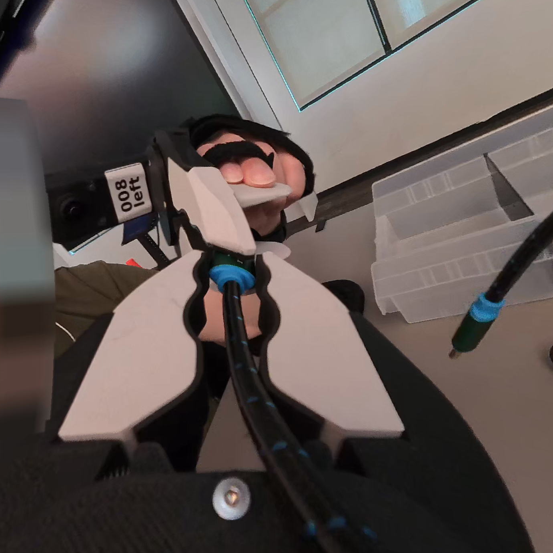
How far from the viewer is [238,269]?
0.131 meters

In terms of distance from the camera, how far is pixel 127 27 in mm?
1212

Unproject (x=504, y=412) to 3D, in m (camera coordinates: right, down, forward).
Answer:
(0.176, 0.107, 0.282)

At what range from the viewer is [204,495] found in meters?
0.050

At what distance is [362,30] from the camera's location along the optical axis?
232.6 centimetres

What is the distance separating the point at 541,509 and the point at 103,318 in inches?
11.43

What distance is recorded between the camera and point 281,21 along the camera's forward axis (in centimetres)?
237.4

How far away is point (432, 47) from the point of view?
7.432ft

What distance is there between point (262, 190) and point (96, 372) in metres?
0.123

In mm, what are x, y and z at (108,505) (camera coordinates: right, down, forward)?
(-26, 35, 47)

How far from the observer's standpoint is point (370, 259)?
542 mm

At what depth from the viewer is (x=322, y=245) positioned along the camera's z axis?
0.660 m

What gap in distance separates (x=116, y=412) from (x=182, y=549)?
0.097 ft

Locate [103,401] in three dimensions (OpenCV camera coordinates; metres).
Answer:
(-0.038, 0.027, 0.065)

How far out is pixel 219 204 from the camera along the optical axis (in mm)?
140
